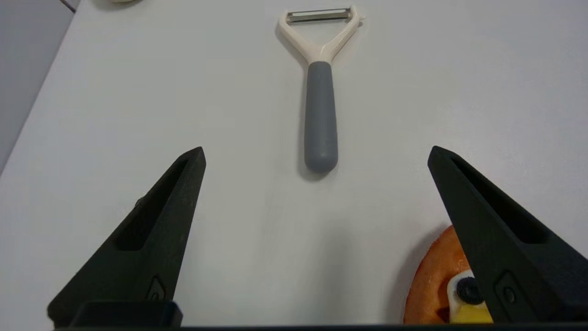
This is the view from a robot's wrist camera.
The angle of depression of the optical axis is 73°.
